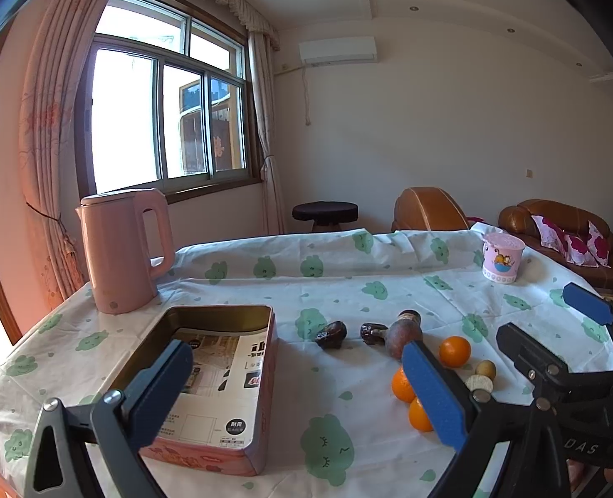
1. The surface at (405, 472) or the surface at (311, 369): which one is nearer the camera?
surface at (405, 472)
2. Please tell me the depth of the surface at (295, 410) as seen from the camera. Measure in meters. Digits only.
0.20
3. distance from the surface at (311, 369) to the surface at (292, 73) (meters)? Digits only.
2.91
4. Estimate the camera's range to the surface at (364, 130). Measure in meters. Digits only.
2.34
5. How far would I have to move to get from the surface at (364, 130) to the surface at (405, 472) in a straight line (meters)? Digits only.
2.66
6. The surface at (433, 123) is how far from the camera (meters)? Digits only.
2.12
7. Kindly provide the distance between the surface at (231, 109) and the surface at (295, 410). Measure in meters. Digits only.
2.51
